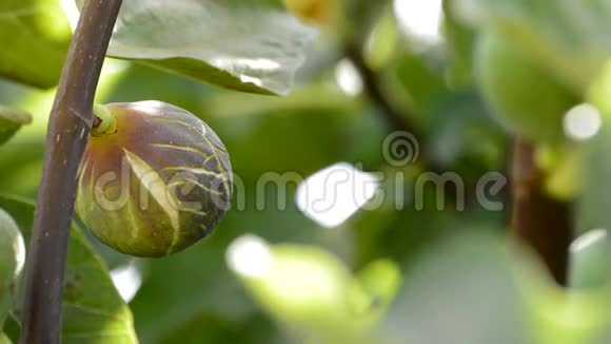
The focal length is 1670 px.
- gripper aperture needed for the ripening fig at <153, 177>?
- I'd say 4.7 centimetres.
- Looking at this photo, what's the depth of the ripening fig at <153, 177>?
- I'd say 48.4 centimetres.
